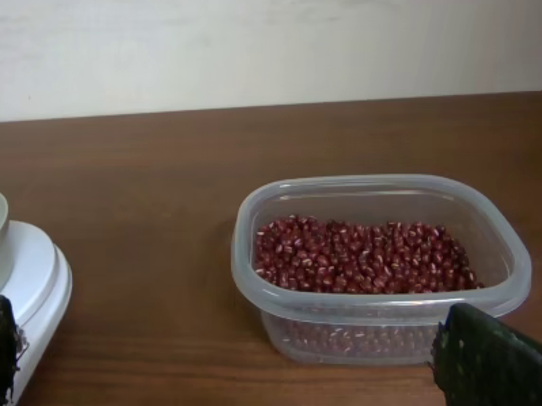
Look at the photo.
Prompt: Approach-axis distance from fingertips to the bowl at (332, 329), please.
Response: About 4.3 inches.

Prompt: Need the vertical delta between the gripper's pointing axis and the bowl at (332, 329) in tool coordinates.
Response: Down 4.4 inches.

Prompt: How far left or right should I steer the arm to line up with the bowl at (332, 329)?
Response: Right 2.1 inches.

